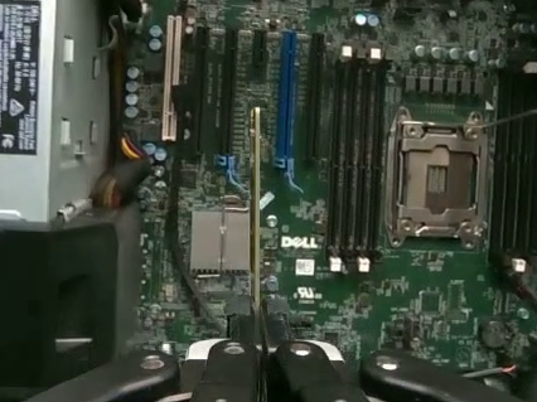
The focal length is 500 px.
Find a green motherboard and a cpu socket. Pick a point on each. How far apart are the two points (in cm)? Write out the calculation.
Green motherboard: pixel (346, 59), depth ≈ 34.7 cm
Cpu socket: pixel (438, 160), depth ≈ 36.5 cm
Gap across the image ≈ 10.2 cm
Depth gap = 36.5 − 34.7 = 1.8 cm
Total distance = √(gap across the image² + depth gap²) = √(10.2² + 1.8²) = 10.4 cm
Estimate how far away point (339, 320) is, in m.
0.366
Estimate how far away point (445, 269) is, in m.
0.370
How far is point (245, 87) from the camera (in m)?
0.359
